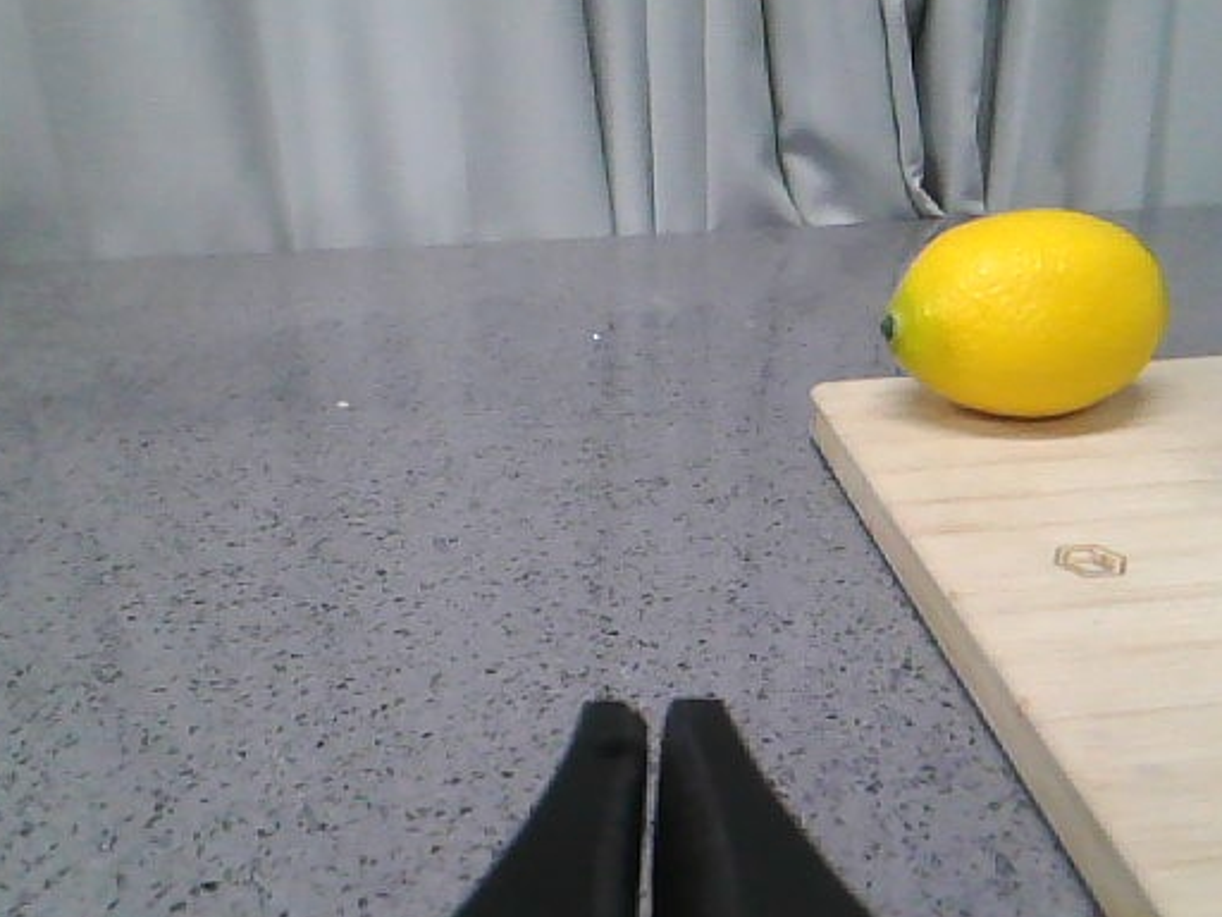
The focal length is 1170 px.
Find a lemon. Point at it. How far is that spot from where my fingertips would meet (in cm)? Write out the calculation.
Where the fingertips would meet: pixel (651, 782), depth ≈ 11.6 cm
Lemon: pixel (1032, 311), depth ≈ 34.6 cm
Ahead = object depth - fingertip depth = 34.6 - 11.6 = 23.0 cm
Right of the fingertips ≈ 11.1 cm
Down from the fingertips ≈ -7.3 cm
Distance = sqrt(ahead^2 + right^2 + down^2) = sqrt(23.0^2 + 11.1^2 + (-7.3)^2) = 26.6 cm
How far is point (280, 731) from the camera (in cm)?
27.5
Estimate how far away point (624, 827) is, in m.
0.088
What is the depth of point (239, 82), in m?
0.683
